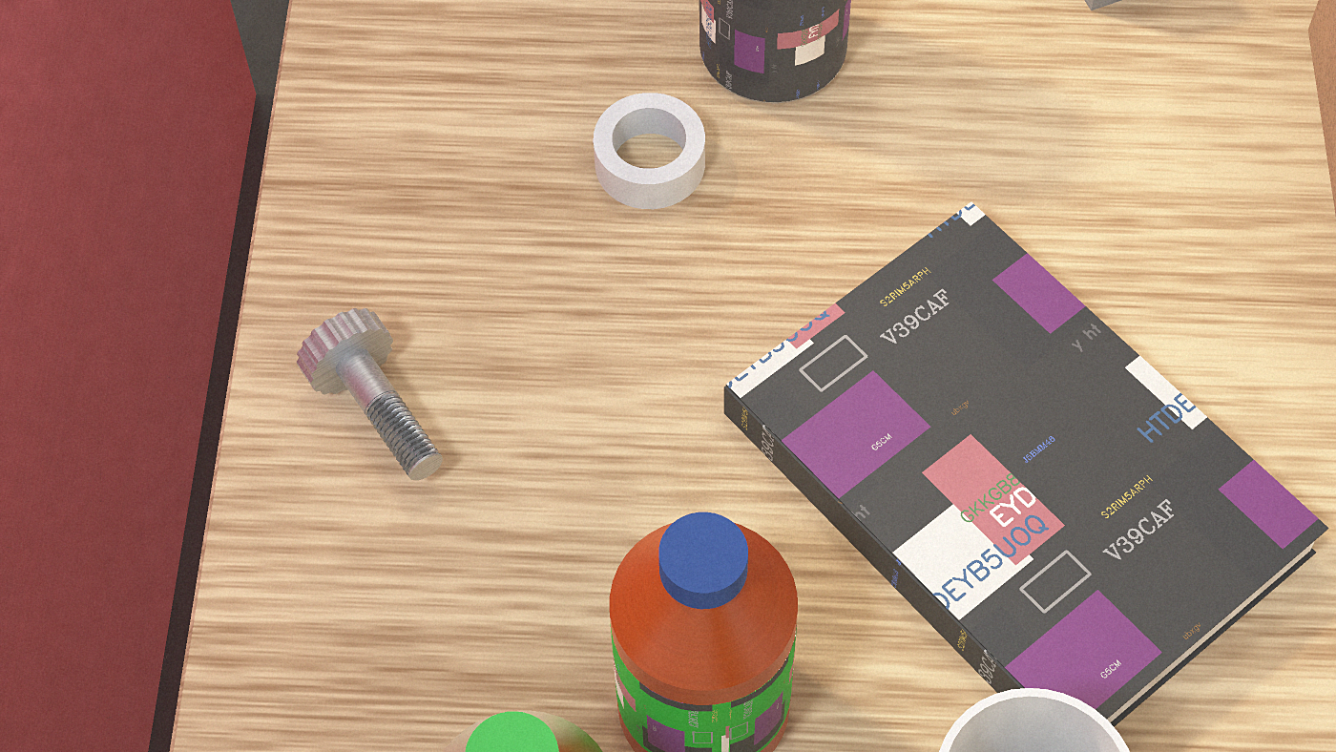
distance from camera to the bolt near (358,371)? No need to be exact. Answer in a sentence. Answer: The distance between the lens and the bolt near (358,371) is 95 centimeters.
How far do you reckon pixel (804,594) is from the bolt near (358,371)? No need to be exact. Answer in a sentence. Answer: The distance of pixel (804,594) from the bolt near (358,371) is about 20 centimeters.
What distance separates the book near (1021,471) from the camera? No need to be exact. Answer in a sentence. Answer: In camera coordinates, the book near (1021,471) has a depth of 93 centimeters.
I need the actual distance from the bottle near (703,638) to pixel (268,569), not the on-screen one. No need to be exact. Answer in a sentence. Answer: A string stretched from the bottle near (703,638) to pixel (268,569) would measure 22 centimeters.
